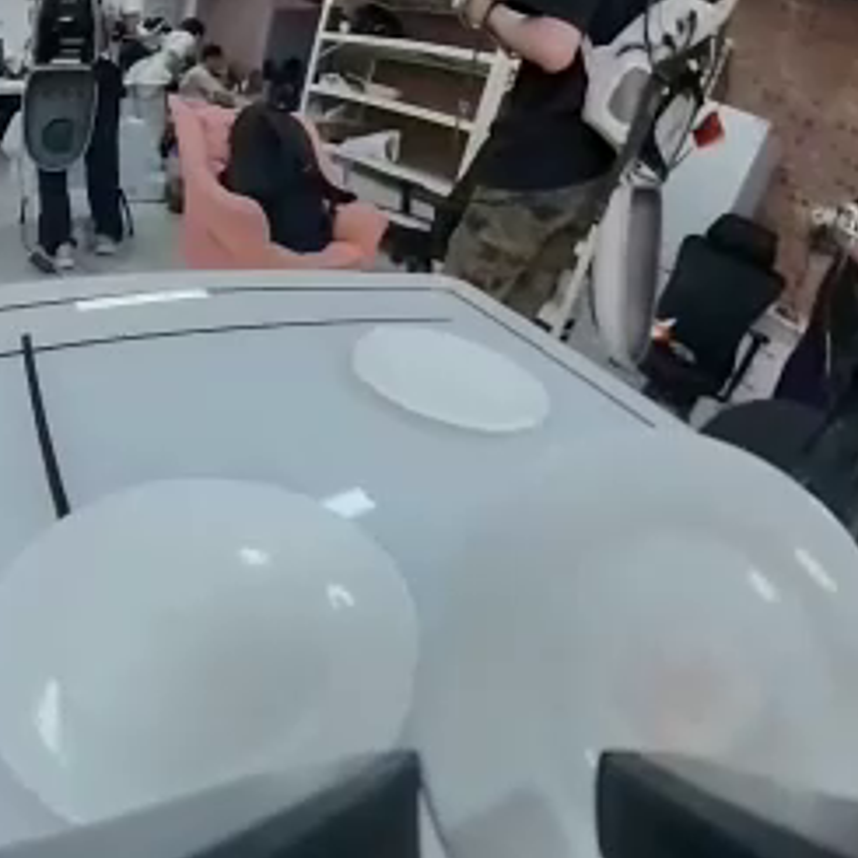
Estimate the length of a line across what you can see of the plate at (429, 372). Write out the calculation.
Physical span ≈ 15.2 cm
Edge pixels: (357, 342), (543, 416)
Span in the image = sqrt((543 - 357)^2 + (416 - 342)^2) = 200 px
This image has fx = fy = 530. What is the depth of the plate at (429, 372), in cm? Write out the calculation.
Depth = focal length * physical span / span in the image = 530 * 15.2 / 200 = 40.3 cm
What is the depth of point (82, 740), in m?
0.130
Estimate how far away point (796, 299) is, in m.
2.589
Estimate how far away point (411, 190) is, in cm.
258.9
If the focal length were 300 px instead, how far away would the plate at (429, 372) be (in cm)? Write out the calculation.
Depth = focal length * physical span / span in the image = 300 * 15.2 / 200 = 22.8 cm
